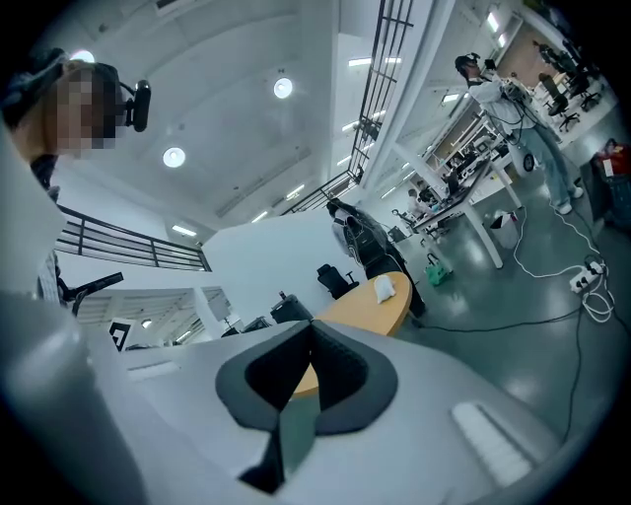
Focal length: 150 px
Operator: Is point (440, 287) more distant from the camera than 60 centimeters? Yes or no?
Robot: yes
